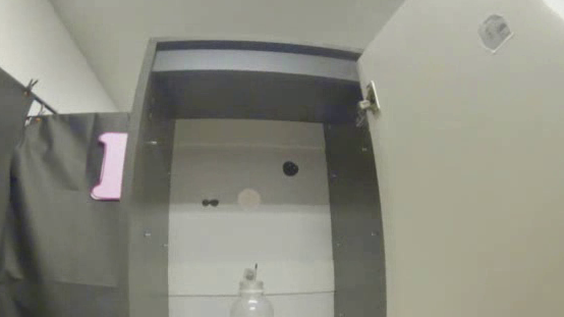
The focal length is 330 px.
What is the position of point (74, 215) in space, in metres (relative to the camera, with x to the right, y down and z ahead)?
(-0.781, 0.207, 1.037)

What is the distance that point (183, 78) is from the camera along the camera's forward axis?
58.9cm

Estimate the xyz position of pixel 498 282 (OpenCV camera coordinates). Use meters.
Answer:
(0.206, 0.114, 0.235)

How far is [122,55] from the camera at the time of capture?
2571 mm

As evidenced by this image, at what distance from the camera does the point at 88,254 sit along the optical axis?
971 millimetres

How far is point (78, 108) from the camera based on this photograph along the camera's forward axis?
2304 millimetres

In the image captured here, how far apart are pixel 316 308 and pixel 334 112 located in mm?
517

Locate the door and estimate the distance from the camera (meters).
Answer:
(515, 227), 0.232 meters

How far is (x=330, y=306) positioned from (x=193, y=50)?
26.68 inches

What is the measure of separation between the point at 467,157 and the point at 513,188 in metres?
0.075

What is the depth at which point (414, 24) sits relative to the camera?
416 mm

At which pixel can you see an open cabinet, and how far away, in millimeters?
[147,269], 449 millimeters

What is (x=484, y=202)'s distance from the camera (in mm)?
280

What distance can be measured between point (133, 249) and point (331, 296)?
18.91 inches

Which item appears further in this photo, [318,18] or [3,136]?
[318,18]

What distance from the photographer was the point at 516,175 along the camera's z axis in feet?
0.792

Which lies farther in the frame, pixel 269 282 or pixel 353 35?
pixel 353 35

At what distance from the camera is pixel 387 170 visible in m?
0.491

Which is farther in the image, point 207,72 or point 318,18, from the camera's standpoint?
point 318,18
